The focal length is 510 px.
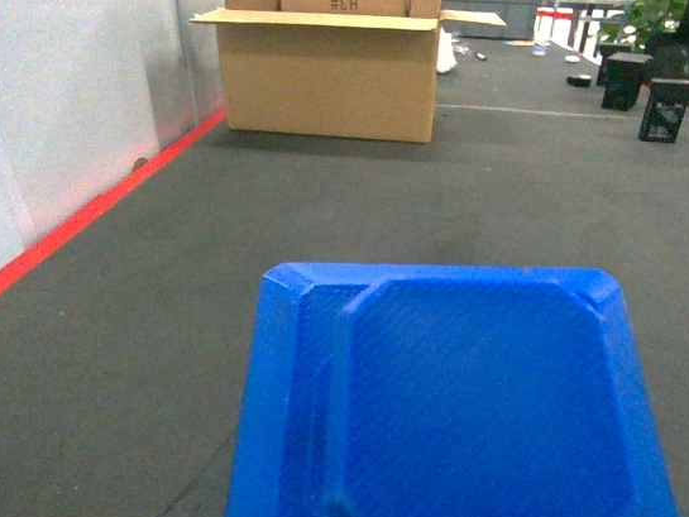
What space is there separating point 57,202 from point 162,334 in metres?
0.371

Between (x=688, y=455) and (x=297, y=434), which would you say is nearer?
(x=297, y=434)

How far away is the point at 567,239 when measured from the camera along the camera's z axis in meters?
0.744

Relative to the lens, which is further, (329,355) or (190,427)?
(190,427)

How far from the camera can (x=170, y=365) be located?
1.668 feet

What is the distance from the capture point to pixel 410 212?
2.692 ft

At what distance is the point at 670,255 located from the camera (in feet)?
2.299

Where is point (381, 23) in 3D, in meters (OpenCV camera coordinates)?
(0.067, -0.429, 0.942)

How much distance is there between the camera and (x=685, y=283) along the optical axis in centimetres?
63.8

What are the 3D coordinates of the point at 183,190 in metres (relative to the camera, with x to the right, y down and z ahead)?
(-0.275, -0.117, 0.897)

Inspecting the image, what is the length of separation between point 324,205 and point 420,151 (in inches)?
13.60

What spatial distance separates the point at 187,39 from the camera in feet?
3.943

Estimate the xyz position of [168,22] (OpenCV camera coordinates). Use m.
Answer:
(-0.368, -0.497, 1.107)

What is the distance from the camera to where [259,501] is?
0.214 feet

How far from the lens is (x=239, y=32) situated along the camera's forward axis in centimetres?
108.1

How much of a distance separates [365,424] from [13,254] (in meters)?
0.782

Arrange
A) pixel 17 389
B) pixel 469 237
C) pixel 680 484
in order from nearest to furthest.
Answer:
pixel 680 484 < pixel 17 389 < pixel 469 237

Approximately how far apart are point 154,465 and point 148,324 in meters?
0.196

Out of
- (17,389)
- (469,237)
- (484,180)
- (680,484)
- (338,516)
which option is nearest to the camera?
(338,516)

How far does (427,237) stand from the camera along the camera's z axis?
0.749 m

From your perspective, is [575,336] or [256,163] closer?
[575,336]

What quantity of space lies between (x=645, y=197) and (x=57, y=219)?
3.200 ft

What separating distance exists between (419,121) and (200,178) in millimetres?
475
